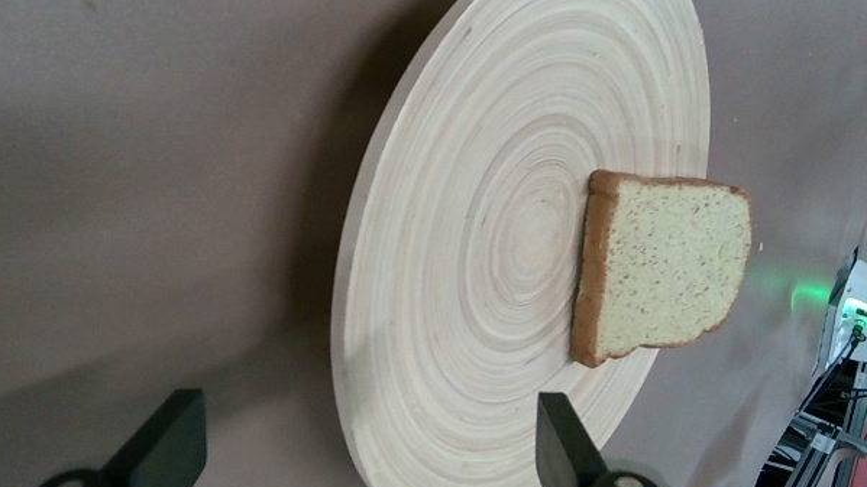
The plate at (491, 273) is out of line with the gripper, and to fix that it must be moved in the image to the left.
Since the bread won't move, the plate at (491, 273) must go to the right in the image to meet it.
